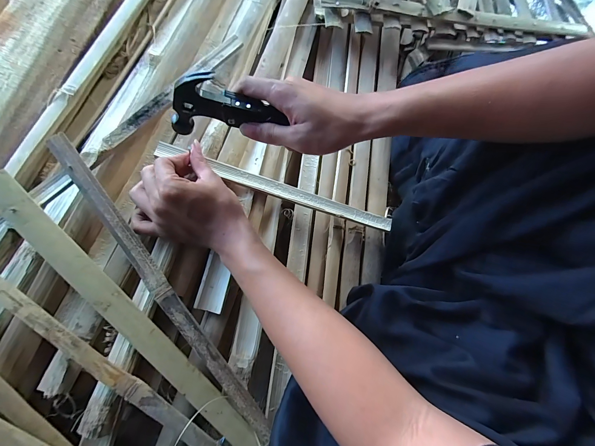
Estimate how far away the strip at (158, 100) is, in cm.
33.5
